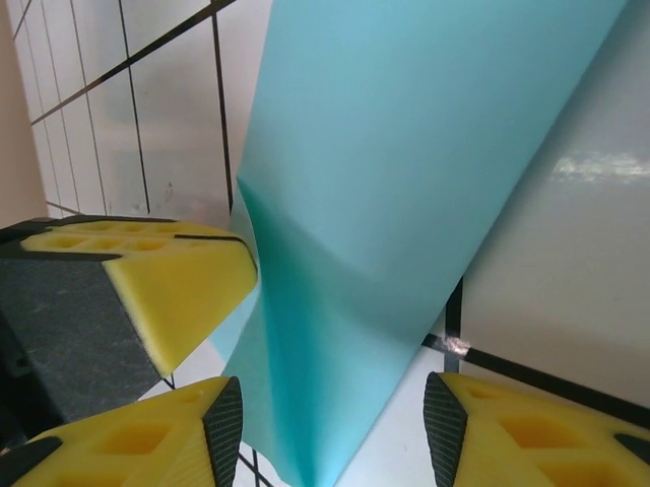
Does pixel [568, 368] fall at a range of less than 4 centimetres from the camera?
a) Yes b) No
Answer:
b)
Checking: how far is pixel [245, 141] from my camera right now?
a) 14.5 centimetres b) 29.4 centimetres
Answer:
a)
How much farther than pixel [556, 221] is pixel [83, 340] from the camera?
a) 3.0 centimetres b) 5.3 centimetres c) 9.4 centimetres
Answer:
a)
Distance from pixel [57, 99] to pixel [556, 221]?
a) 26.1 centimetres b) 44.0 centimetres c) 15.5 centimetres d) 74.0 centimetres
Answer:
b)
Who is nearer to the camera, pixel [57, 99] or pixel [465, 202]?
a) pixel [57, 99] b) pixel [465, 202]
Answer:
b)
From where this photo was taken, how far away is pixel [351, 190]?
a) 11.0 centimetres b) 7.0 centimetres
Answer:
a)
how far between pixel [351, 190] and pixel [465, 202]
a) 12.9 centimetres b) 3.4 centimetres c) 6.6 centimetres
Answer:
b)
